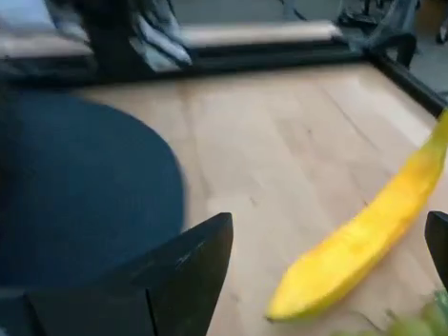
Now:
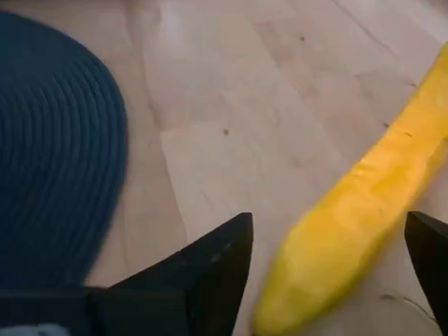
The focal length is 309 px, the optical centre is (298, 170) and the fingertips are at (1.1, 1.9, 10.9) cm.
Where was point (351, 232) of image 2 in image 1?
[333, 269]
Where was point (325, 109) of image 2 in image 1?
[323, 188]
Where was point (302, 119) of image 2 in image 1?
[306, 195]
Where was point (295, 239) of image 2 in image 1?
[292, 270]
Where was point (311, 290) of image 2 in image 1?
[300, 299]
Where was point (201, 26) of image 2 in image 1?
[236, 118]
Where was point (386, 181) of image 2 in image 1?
[360, 241]
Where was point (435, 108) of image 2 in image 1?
[397, 199]
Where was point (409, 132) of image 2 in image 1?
[379, 213]
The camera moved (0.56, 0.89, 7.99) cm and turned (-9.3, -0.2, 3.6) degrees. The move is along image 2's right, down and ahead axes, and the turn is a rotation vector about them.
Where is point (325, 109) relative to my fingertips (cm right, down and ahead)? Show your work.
In image 1: (323, 188)
Lens distortion: small
Without the rotation = (323, 188) rotated by (9.3, 0.2, -3.6) degrees = (324, 136)
Parallax in y = 136 − 109 = 27 px
Pixels from centre = 136 − 170 = -34 px
Depth = (focal length × move down − pixels from centre × move ahead) / parallax = (309 × 0.89 − (-34) × 7.99) / 27 = (275.01 − (-271.66)) / 27 = 546.67 / 27 = 20.2 cm
Right of the camera = (x − centre x) × depth / focal length = (325 − 298) × 20.2 / 309 = 1.8 cm
Down from the camera = (y − centre y) × depth / focal length = (109 − 170) × 20.2 / 309 = -4.0 cm
From the fingertips = (right, down, depth) − fingertips = (1.8, -4.0, 20.2) − (1.1, 1.9, 10.9) = (0.7, -5.9, 9.3) cm
Would the fingertips close on that exact spot? no
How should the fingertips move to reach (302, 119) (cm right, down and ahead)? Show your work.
In image 1: (306, 195)
Lens distortion: small
Without the rotation = (306, 195) rotated by (9.3, 0.2, -3.6) degrees = (307, 144)
Parallax in y = 144 − 119 = 25 px
Pixels from centre = 144 − 170 = -26 px
Depth = (focal length × move down − pixels from centre × move ahead) / parallax = (309 × 0.89 − (-26) × 7.99) / 25 = (275.01 − (-207.74)) / 25 = 482.75 / 25 = 19.3 cm
Right of the camera = (x − centre x) × depth / focal length = (302 − 298) × 19.3 / 309 = 0.2 cm
Down from the camera = (y − centre y) × depth / focal length = (119 − 170) × 19.3 / 309 = -3.2 cm
From the fingertips = (right, down, depth) − fingertips = (0.2, -3.2, 19.3) − (1.1, 1.9, 10.9) = (-0.9, -5.1, 8.4) cm
Would the fingertips close on that exact spot? no
